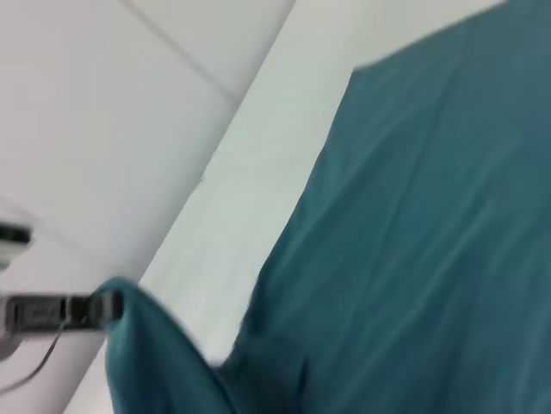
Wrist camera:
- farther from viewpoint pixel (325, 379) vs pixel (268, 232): Pixel (268, 232).
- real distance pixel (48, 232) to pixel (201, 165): 305 millimeters.
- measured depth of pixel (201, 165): 1031 millimeters.
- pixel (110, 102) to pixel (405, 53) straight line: 531 millimeters.
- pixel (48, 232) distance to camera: 877 millimeters.
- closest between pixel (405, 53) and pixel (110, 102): Pixel (405, 53).
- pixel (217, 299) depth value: 673 millimeters.
